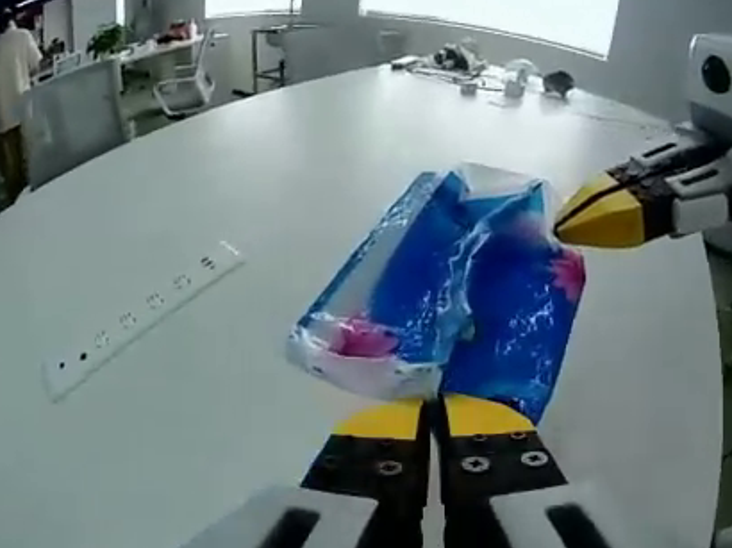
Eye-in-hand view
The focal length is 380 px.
**Question:** How far do you reckon the spot at (x=556, y=352) is from the spot at (x=127, y=147)? Give it in centimetres. Leave out the unit.
**Answer:** 94.3

**Question:** What's the range from the camera to the spot at (x=643, y=74)? Give it in centimetres. Leave out the unit.
**Answer:** 136.4

**Question:** Determine whether the spot at (x=127, y=147) is located at a distance greater than 50 cm from the camera. (Y/N)
**Answer:** Y

**Question:** How far off is the spot at (x=618, y=411) from whoever took this picture? Give it in centimetres. Leave out the unit.
**Answer:** 27.4

**Question:** From the spot at (x=291, y=322), how far is the spot at (x=643, y=74)? Give it in centimetres. Leave out the unit.
**Answer:** 210.3

**Question:** Is the spot at (x=291, y=322) out past 57 cm from the camera? (Y/N)
**Answer:** N

**Question:** Now determine: the spot at (x=556, y=352) or the spot at (x=240, y=58), which is farther from the camera?
**Answer:** spot at (x=240, y=58)

